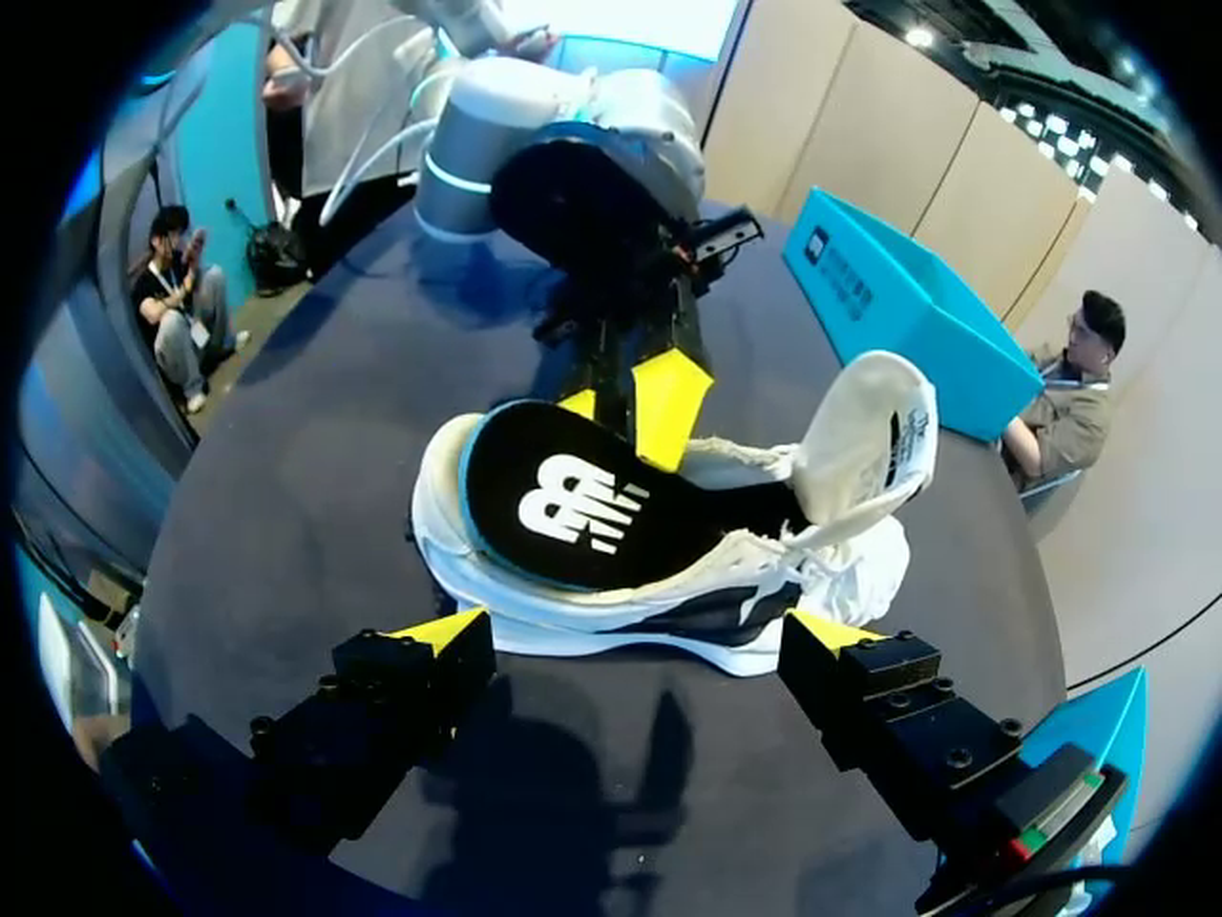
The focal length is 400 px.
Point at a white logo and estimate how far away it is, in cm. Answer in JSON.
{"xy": [575, 497], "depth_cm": 13.0}
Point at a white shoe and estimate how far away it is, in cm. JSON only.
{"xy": [837, 568], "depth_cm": 17.5}
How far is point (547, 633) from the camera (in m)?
0.182
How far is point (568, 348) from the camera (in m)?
0.330
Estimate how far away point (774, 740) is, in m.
0.188
